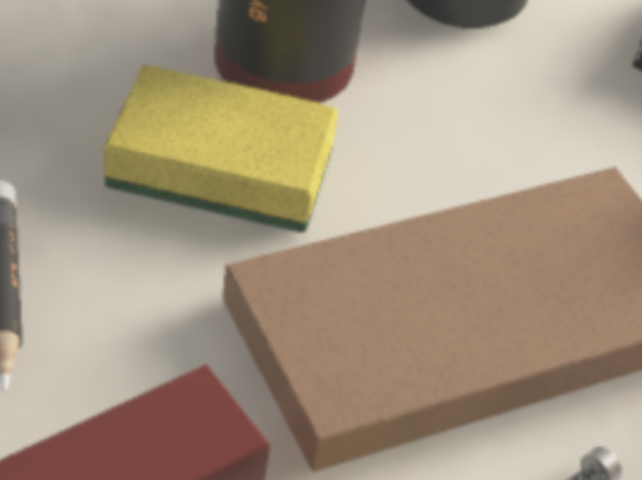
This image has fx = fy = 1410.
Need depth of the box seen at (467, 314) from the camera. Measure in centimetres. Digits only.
56.4
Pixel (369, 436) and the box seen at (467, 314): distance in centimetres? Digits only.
7.0
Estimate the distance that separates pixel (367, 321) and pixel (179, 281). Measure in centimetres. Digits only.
8.6
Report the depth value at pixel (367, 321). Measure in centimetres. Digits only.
55.5
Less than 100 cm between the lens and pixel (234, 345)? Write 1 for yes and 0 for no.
1
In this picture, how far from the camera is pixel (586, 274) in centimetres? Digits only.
58.7
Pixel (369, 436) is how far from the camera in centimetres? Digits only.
52.7
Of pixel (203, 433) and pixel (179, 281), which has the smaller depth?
pixel (203, 433)
